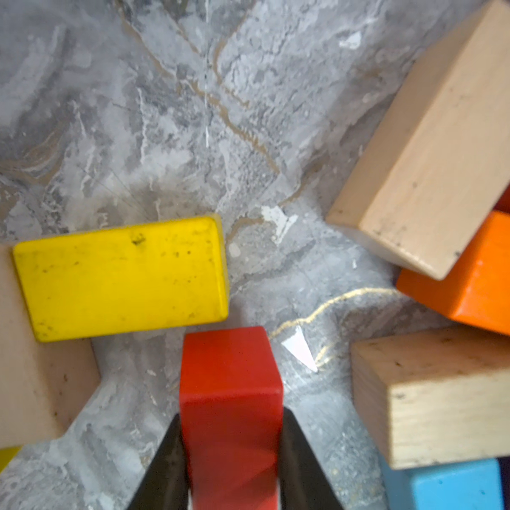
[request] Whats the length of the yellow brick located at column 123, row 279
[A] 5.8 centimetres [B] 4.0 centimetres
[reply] [A] 5.8 centimetres
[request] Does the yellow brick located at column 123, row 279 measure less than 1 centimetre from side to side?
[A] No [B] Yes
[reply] [A] No
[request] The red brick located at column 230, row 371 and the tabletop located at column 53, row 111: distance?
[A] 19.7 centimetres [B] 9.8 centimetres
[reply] [B] 9.8 centimetres
